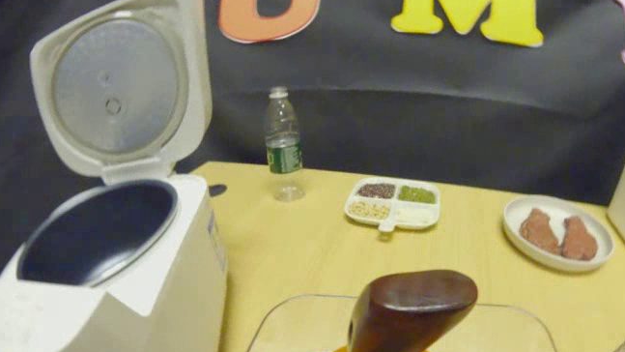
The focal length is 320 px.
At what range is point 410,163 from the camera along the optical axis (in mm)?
754

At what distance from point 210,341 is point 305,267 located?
19.9 cm

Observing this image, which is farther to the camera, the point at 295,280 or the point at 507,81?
the point at 507,81

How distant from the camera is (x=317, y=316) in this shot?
0.325 metres

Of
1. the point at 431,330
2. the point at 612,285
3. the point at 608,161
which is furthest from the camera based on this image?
the point at 608,161

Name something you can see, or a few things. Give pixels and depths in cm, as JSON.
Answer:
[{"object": "wooden spoon", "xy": [403, 318], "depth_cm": 6.4}]

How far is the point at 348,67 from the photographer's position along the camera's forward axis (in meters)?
0.730

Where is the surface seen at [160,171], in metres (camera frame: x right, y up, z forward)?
(-0.187, 0.013, 0.350)

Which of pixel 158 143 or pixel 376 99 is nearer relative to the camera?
pixel 158 143

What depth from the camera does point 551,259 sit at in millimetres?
330

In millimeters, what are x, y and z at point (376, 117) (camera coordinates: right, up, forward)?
(152, 167, 749)

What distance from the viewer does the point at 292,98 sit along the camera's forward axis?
806 millimetres

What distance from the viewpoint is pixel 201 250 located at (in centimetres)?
28.3

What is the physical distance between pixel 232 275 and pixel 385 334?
385 millimetres

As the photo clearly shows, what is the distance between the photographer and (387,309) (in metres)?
0.066

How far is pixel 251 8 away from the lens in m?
0.740

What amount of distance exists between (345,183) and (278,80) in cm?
37.5

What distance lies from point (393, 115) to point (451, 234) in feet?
1.284
